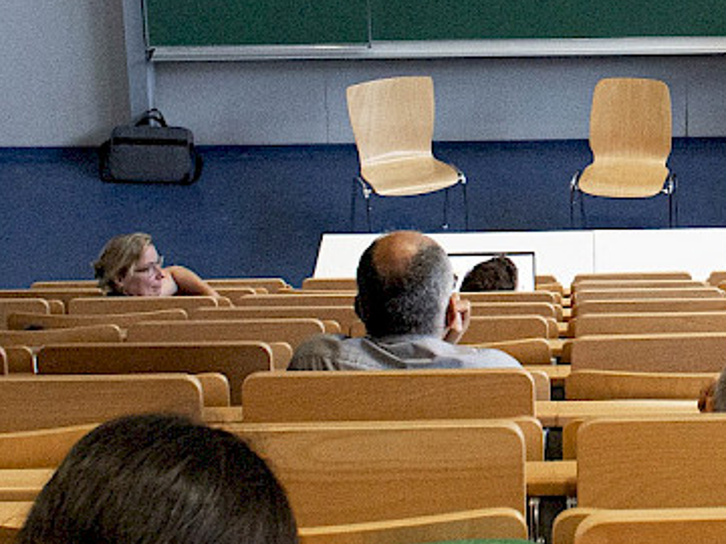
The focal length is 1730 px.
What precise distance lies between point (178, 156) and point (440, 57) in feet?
5.33

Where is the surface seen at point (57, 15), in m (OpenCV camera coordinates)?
(-1.82, -1.55, 10.70)

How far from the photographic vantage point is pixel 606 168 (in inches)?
352

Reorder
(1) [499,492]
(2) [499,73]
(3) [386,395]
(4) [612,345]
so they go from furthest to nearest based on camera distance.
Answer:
1. (2) [499,73]
2. (4) [612,345]
3. (3) [386,395]
4. (1) [499,492]

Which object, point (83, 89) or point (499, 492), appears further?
point (83, 89)

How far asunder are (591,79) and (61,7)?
10.6ft

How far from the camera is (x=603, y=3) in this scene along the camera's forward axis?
395 inches

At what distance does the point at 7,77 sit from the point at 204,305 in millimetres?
4958

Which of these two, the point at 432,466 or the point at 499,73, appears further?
the point at 499,73

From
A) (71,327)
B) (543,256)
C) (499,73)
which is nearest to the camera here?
(71,327)

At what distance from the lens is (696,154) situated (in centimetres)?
1031

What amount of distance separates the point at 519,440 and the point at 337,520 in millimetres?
365

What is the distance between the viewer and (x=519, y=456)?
9.51ft

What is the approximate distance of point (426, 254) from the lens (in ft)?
14.1

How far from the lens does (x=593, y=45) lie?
1012 centimetres

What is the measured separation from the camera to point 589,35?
33.2 ft

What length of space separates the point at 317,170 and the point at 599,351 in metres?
5.89

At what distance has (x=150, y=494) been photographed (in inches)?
67.6

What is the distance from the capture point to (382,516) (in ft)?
9.81

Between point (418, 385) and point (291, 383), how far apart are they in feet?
0.87

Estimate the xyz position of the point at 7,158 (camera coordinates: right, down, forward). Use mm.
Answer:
(-2134, -702, 10896)

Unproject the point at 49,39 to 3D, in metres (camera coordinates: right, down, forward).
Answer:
(-1.87, -1.41, 10.75)
